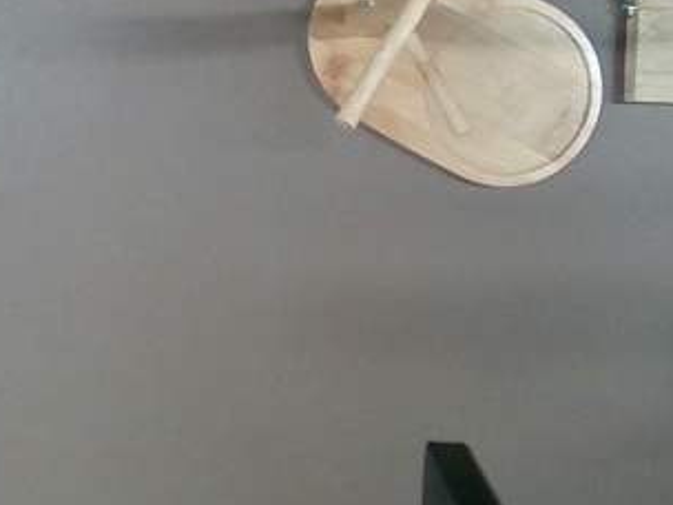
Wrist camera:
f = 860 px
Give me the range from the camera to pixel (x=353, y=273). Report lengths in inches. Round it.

25

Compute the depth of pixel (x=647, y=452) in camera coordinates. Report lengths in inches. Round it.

27

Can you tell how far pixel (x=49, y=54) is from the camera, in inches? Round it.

23

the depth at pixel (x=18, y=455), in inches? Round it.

25

